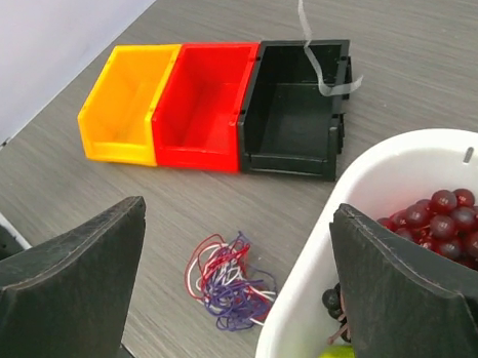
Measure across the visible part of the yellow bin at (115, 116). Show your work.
True size ≈ 18.4 cm
Edges: (113, 162), (137, 45)
Size in the image = √((137 - 113)² + (162 - 45)²) = 119 px
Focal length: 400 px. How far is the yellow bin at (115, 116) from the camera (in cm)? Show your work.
Distance from the camera = focal length × true size / size in the image = 400 × 18.4 / 119 = 61.8 cm
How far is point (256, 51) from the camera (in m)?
0.541
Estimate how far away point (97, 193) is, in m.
0.586
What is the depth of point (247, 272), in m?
0.468
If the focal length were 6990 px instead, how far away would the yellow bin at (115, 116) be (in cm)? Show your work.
Distance from the camera = focal length × true size / size in the image = 6990 × 18.4 / 119 = 1080.8 cm
